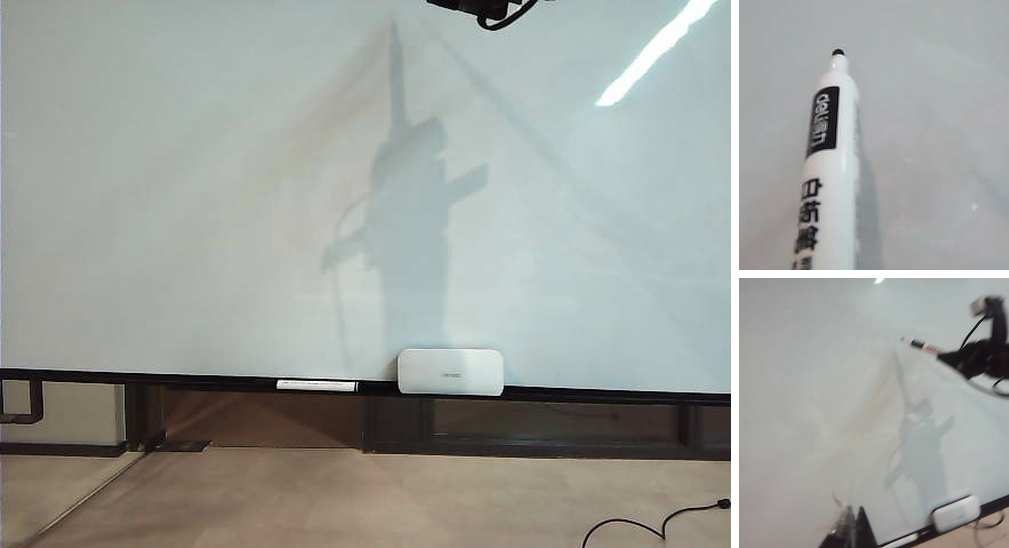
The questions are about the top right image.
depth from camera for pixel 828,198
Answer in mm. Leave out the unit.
111
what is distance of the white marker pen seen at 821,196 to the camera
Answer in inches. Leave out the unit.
4.4
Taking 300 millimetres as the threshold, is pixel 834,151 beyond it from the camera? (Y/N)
N.
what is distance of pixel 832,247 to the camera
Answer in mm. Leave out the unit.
101
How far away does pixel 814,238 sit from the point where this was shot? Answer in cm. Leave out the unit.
10.2
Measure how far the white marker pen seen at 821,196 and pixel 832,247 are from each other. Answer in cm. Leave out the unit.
1.4
